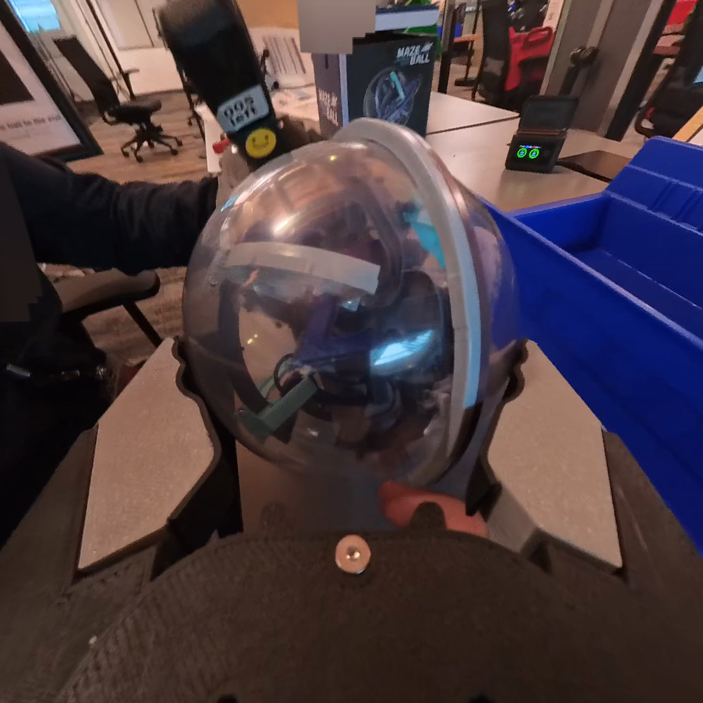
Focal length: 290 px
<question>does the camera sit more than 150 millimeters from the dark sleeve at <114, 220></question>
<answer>Yep</answer>
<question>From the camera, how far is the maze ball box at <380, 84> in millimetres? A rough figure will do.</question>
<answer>498</answer>
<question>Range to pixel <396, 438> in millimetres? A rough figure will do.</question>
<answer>100</answer>
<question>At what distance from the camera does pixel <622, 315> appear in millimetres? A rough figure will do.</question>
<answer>138</answer>
